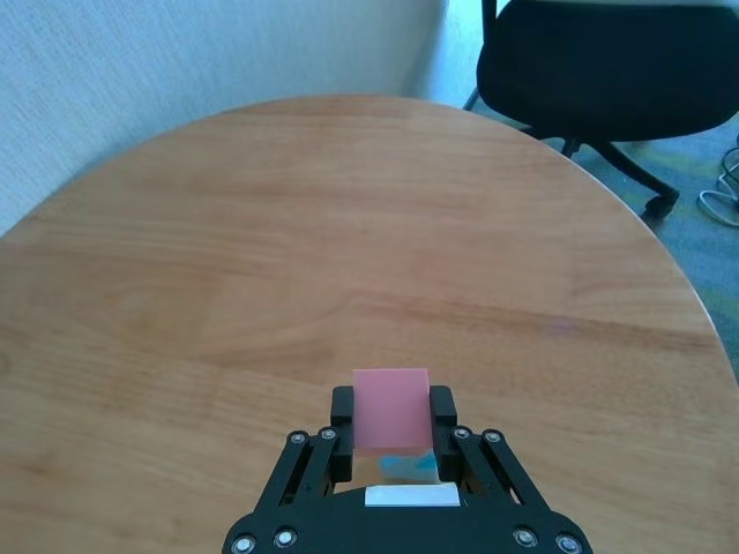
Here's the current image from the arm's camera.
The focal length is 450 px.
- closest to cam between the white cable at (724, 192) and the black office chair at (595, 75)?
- The black office chair
